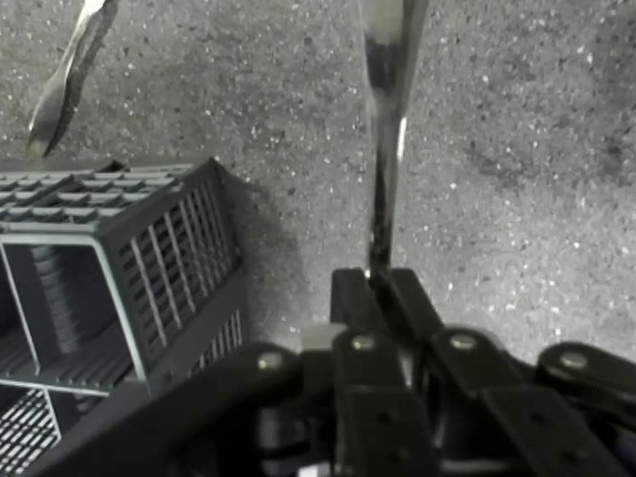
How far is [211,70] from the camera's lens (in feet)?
1.111

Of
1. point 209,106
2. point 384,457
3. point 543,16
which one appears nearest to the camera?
point 384,457

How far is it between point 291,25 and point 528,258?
0.523 ft

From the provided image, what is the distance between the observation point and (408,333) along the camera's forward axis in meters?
0.144

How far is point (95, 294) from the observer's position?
12.95 inches

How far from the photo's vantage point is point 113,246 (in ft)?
0.867

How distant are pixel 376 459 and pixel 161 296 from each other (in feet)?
0.745

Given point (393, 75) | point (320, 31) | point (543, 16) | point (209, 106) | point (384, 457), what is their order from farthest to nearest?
point (209, 106) → point (320, 31) → point (543, 16) → point (393, 75) → point (384, 457)

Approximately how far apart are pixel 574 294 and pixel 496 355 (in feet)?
0.736

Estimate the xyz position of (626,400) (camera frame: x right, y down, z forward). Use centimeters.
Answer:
(5.0, 2.6, 11.5)

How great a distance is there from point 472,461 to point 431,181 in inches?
9.18

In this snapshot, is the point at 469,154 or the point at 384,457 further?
the point at 469,154

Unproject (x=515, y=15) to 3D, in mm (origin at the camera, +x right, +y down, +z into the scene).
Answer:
(83, -95, 294)

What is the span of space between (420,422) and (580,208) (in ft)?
0.808

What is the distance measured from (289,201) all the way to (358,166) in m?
0.043

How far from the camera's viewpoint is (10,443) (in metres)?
0.374

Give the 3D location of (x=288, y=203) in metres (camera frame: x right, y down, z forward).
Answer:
(-0.016, -0.019, 0.357)

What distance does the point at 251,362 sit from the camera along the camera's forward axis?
0.118 m

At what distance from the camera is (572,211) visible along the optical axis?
1.049 feet

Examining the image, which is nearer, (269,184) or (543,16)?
(543,16)

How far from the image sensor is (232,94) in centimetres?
34.0

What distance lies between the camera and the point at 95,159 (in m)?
0.373

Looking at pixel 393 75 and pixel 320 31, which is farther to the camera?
pixel 320 31
